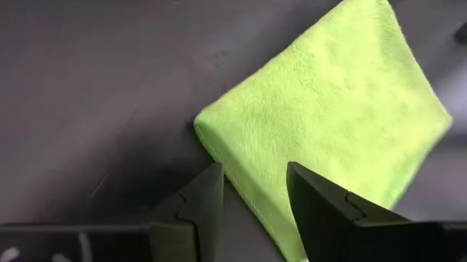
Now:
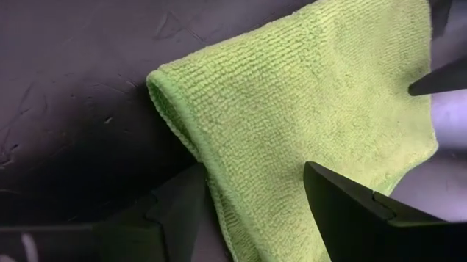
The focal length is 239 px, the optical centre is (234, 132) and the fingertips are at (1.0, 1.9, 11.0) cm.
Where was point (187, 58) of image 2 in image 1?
[219, 100]
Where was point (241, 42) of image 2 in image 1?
[254, 80]
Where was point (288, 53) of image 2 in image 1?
[290, 80]
